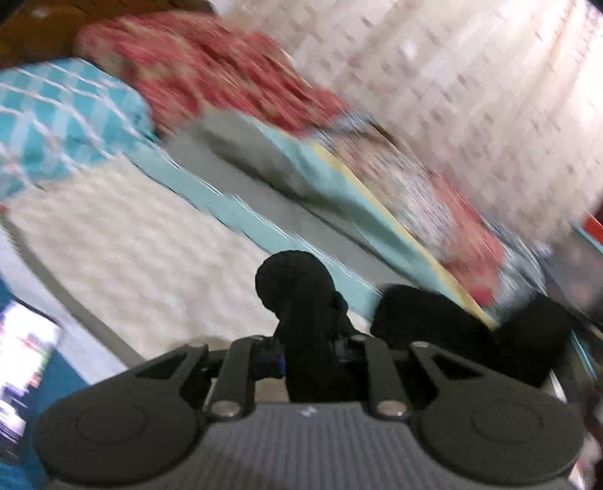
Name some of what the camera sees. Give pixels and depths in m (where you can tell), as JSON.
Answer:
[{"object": "black pants", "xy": [302, 294]}, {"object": "black cloth", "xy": [471, 332]}, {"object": "pale curtain", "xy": [471, 94], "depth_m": 0.925}, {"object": "lit phone screen", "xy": [23, 362]}]

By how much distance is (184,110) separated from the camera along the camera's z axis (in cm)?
53.8

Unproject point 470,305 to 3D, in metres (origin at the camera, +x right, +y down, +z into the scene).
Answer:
(0.397, 0.110, 0.596)

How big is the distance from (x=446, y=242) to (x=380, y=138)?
1.332ft

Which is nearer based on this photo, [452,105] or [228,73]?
[228,73]

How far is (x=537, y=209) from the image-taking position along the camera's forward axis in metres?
1.07

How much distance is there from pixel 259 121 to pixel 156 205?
405 millimetres

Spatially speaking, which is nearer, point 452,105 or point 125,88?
point 125,88

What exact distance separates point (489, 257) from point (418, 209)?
26.4cm

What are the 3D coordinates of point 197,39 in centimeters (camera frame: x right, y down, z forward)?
(-32.2, -64.5, 58.4)

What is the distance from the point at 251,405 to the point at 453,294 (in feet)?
2.10

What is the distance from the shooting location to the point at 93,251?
10.51 inches

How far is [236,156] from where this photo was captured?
0.58 m

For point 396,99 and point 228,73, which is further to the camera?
point 396,99

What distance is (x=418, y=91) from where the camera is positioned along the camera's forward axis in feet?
3.23

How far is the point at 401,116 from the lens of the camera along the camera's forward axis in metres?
1.06

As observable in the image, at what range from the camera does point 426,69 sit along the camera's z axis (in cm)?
92.2

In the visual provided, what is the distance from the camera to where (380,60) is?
94.6cm
